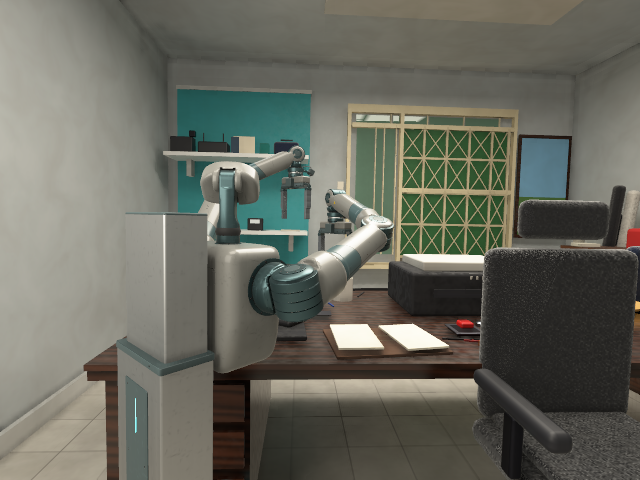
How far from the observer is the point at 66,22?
7.616 feet

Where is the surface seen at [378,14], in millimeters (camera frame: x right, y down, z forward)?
(496, -1911, 3050)

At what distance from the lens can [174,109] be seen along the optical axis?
409.6 cm

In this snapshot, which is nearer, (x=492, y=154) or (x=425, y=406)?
(x=425, y=406)

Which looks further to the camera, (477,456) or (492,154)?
(492,154)

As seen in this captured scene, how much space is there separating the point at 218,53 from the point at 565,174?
4246mm

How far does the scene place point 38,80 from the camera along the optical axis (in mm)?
2083

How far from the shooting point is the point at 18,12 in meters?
1.929

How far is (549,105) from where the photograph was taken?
4326 millimetres

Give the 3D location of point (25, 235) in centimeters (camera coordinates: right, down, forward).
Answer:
(-163.9, -2.5, 200.3)

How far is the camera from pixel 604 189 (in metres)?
3.887

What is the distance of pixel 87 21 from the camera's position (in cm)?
254.7

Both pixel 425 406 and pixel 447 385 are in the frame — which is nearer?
pixel 425 406

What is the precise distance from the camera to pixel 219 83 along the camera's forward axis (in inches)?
161.59

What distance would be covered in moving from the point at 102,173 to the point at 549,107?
4.823 meters

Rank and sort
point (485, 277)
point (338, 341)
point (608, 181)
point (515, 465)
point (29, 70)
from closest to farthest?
point (515, 465) → point (485, 277) → point (338, 341) → point (29, 70) → point (608, 181)

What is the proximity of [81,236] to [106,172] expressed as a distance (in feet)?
1.946

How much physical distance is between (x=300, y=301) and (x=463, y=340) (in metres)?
0.954

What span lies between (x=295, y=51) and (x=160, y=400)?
3895 millimetres

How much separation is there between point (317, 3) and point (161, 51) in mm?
1926

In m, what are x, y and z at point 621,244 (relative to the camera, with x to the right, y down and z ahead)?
(2.773, 0.041, 3.310)

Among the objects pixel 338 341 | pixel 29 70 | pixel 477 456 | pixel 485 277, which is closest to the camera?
pixel 485 277

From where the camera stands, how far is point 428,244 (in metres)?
4.268
